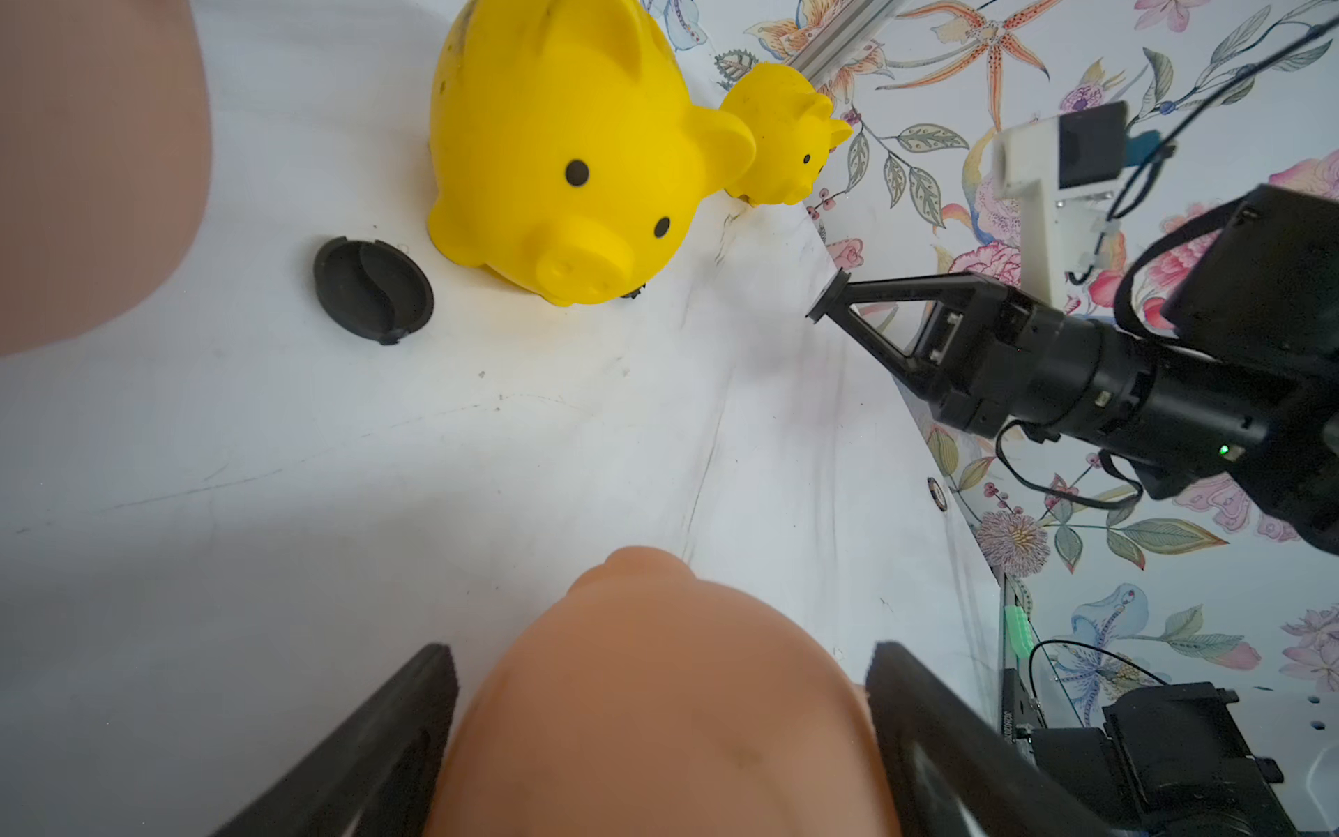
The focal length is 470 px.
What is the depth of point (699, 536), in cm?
23.1
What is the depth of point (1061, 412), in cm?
23.6
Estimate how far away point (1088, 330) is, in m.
0.233
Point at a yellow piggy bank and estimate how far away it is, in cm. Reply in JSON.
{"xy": [579, 155], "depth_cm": 14.3}
